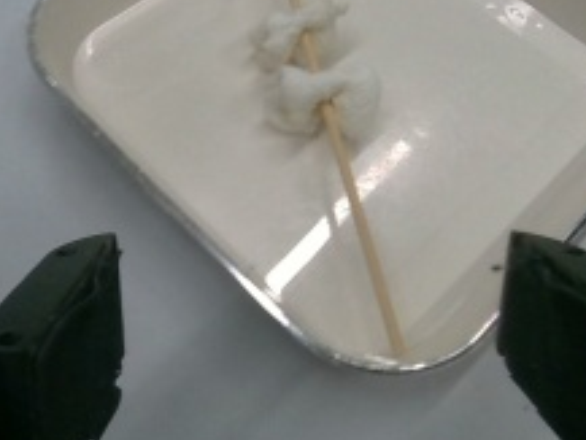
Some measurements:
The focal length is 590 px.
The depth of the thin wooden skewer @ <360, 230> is 15.8 cm.
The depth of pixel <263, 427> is 13.4 cm.
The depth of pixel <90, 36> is 17.5 cm.
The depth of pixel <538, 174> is 17.3 cm.
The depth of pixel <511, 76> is 18.8 cm.
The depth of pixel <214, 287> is 14.8 cm.
